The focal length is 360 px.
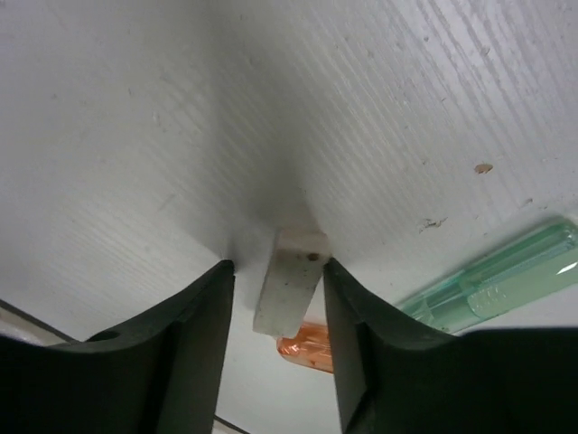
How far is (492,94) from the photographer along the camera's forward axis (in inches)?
4.21

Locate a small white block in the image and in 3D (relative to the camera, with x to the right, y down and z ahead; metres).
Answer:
(289, 289), at (-0.001, 0.029, 0.146)

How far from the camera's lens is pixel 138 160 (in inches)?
4.90

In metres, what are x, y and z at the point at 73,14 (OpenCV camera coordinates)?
(-0.060, -0.057, 0.098)

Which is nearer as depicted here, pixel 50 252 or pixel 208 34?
pixel 208 34

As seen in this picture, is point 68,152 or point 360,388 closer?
point 360,388

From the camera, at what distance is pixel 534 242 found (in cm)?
13.4

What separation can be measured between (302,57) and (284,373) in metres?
0.168

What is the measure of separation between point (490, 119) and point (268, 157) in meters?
0.072

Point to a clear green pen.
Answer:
[492,280]

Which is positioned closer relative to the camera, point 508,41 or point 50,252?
point 508,41

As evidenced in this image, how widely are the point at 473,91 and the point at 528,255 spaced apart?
6.9cm

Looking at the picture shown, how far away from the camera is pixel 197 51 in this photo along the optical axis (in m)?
0.103

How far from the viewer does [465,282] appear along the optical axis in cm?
14.7

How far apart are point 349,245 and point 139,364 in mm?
98

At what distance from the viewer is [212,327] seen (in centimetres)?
11.3

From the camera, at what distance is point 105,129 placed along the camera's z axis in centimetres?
11.8

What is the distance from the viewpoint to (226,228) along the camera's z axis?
0.463 feet

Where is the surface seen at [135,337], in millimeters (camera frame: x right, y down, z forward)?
(-31, 24, 71)
